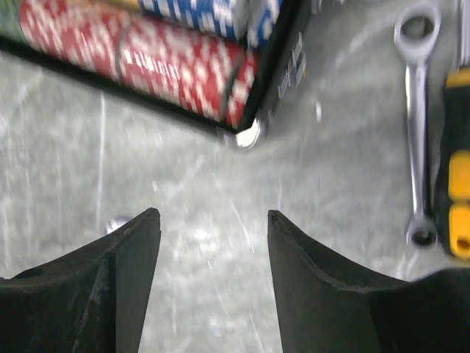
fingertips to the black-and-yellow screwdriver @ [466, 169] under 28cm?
Yes

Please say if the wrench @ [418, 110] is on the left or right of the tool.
right

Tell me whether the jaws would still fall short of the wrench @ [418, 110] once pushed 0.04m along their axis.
Yes

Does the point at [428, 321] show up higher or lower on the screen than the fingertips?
Lower

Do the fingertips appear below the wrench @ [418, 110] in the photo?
Yes

